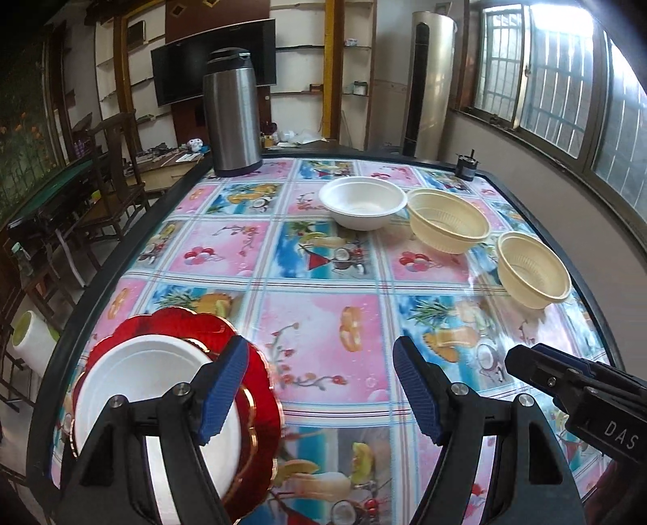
Which is the far one, the cream bowl near (447, 220) or the white plate near (142, 380)?
A. the white plate
B. the cream bowl
B.
Compared to the table near (324, 263), how much farther from the lens is the steel thermos near (233, 113)?
A. 123 mm
B. 188 mm
A.
Please tell me the depth of the white bowl near (362, 202) as seen from the camera.
A. 403 mm
B. 190 mm
A.
